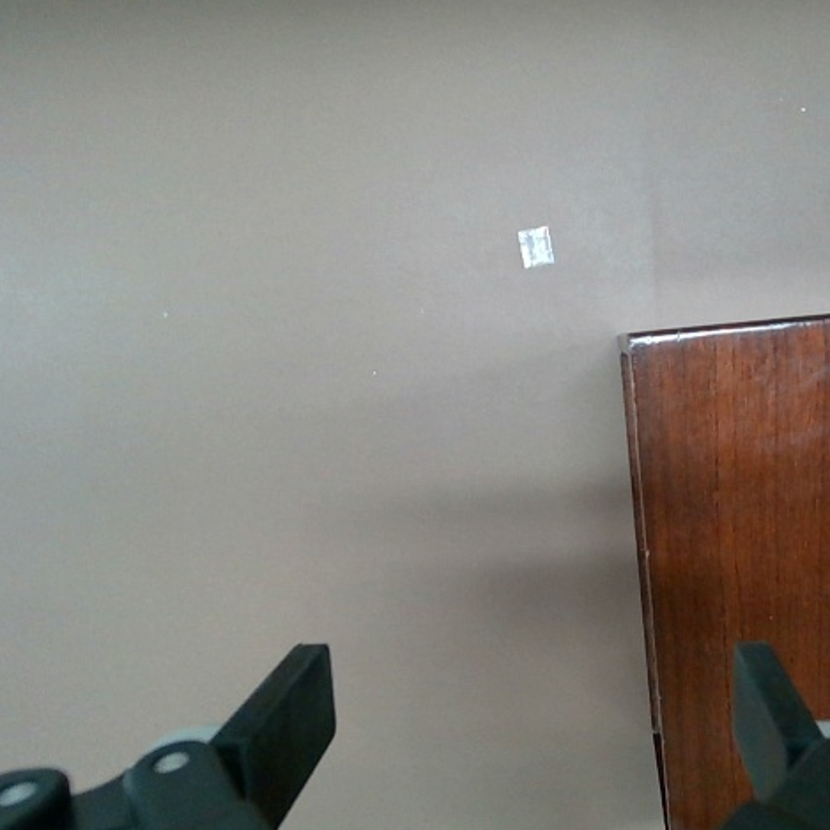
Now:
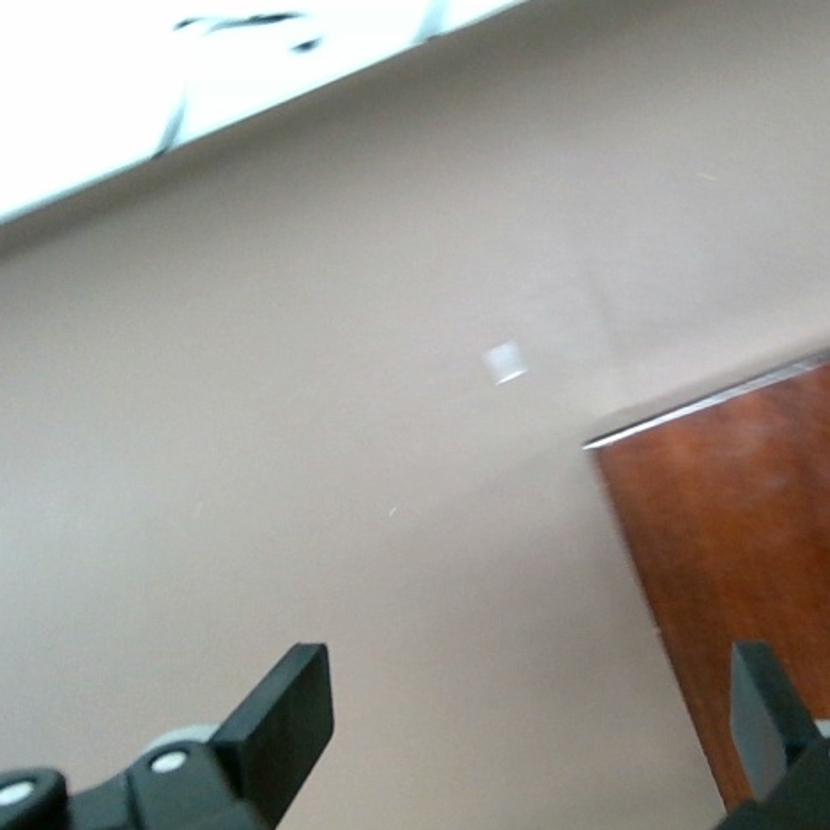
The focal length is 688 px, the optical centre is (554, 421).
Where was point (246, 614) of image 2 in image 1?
[192, 444]
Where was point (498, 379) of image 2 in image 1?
[524, 263]
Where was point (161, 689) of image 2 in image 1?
[82, 499]
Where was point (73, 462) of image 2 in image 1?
[35, 231]
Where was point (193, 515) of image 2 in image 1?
[158, 324]
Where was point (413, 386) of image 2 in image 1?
[431, 247]
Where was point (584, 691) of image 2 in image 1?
[527, 607]
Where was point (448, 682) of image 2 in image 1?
[389, 564]
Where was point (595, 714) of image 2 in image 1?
[532, 632]
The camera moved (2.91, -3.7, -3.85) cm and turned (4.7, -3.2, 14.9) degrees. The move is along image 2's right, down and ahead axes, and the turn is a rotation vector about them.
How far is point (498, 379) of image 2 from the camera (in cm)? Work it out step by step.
Same point in image 1: (524, 263)
Lens distortion: small
With the camera's turn undone = (524, 263) rotated by (-4.7, 3.2, -14.9) degrees = (530, 329)
Disparity in y = 329 - 379 = -50 px
Pixels from centre = 329 - 421 = -92 px
Depth = (focal length * move down - pixels from centre * move ahead) / disparity = (688 * (-3.7) - (-92) * (-3.85)) / (-50) = (-2545.6 - 354.2) / (-50) = -2899.8 / (-50) = 58.0 cm
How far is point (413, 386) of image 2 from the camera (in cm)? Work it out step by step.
Same point in image 1: (431, 247)
Lens distortion: small
With the camera's turn undone = (431, 247) rotated by (-4.7, 3.2, -14.9) degrees = (439, 338)
Disparity in y = 338 - 386 = -48 px
Pixels from centre = 338 - 421 = -83 px
Depth = (focal length * move down - pixels from centre * move ahead) / disparity = (688 * (-3.7) - (-83) * (-3.85)) / (-48) = (-2545.6 - 319.55) / (-48) = -2865.15 / (-48) = 59.7 cm
